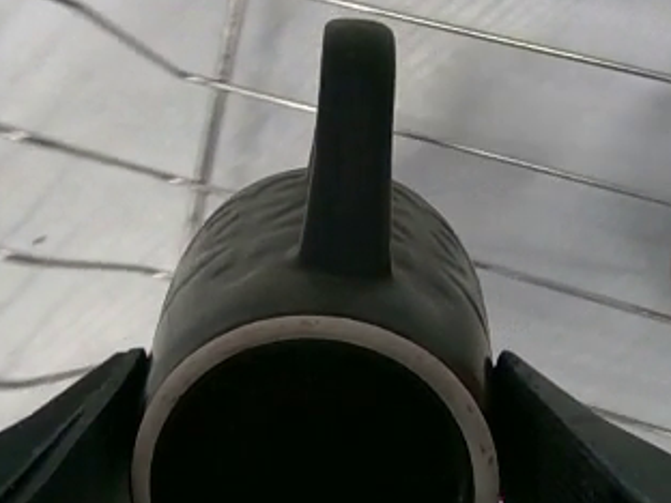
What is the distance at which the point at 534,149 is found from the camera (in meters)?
0.24

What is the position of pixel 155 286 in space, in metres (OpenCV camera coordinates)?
(-0.060, 0.012, 0.284)

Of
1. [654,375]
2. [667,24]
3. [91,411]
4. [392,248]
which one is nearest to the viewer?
[91,411]

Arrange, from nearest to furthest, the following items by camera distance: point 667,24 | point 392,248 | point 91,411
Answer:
point 91,411, point 392,248, point 667,24

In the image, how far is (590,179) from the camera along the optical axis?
9.49 inches

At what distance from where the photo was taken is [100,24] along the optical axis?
26.9 centimetres

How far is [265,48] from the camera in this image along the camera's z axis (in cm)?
25.9

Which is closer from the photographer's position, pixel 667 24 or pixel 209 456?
pixel 209 456

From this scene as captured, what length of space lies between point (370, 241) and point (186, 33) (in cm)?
16.4

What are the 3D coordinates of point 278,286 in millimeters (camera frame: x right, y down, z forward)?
(-8, 5, 121)

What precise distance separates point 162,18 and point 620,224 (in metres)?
0.15

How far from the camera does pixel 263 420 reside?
0.12 metres

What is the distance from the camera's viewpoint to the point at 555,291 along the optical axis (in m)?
0.25

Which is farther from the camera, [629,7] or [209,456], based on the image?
[629,7]

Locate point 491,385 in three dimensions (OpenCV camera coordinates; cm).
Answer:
(2.4, 2.1, 13.0)

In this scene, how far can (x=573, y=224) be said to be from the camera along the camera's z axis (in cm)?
24.7

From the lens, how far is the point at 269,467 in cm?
12.4

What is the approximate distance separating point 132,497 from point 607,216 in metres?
0.17

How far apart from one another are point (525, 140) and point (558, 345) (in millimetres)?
62

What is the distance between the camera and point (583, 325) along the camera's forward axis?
25.2cm

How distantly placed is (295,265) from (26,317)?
204 millimetres

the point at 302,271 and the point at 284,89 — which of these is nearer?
the point at 302,271
